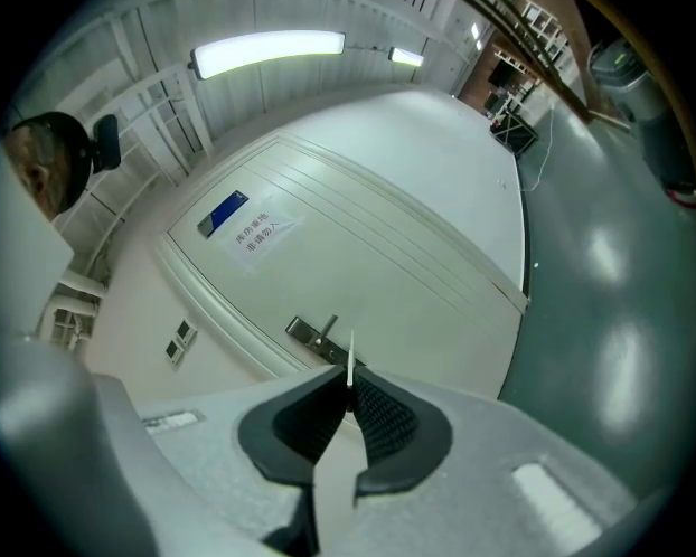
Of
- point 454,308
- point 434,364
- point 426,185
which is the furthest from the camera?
point 426,185

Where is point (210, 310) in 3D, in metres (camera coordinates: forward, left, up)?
(0.557, 0.537, -0.123)

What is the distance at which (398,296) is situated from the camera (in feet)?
2.26

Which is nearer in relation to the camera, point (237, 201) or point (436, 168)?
point (237, 201)

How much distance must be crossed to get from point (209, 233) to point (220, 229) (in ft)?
0.20

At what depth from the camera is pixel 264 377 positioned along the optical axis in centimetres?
52.5

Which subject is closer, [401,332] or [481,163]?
[401,332]

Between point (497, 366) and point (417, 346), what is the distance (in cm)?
52.9

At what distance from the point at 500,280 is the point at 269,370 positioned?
124.9 centimetres

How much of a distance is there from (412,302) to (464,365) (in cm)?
40.3

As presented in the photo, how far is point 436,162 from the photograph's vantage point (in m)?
1.02

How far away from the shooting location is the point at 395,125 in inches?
44.02

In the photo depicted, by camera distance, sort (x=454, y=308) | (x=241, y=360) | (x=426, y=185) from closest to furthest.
1. (x=241, y=360)
2. (x=454, y=308)
3. (x=426, y=185)

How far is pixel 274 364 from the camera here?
54.4 centimetres

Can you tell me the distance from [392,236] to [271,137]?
3.384ft

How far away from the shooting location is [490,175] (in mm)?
1154

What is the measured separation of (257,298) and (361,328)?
1.375 feet

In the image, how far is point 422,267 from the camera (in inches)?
29.23

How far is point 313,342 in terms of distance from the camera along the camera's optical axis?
1.935 ft

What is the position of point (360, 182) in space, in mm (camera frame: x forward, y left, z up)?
(838, -67, 513)

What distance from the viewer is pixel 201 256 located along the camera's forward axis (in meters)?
0.62

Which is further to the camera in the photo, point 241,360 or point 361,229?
point 361,229

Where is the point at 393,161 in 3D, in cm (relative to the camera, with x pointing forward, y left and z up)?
(93.9, -28.5, 74.8)
